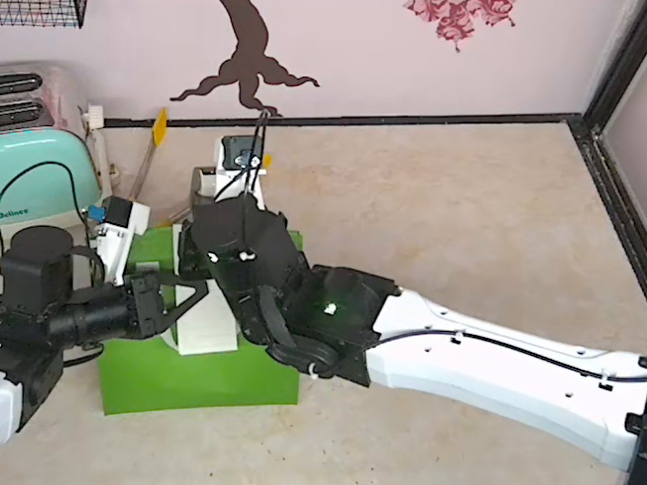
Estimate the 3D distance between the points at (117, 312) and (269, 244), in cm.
24.0
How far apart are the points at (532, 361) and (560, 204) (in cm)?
72.8
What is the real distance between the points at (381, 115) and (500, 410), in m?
0.833
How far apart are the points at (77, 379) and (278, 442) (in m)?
0.269
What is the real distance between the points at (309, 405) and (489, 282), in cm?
32.8
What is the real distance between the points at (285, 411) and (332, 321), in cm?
41.0
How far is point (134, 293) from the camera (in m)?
0.708
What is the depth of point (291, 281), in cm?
57.2
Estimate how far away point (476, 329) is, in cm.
51.5
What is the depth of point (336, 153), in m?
1.197
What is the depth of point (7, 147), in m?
0.965
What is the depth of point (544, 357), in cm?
48.4
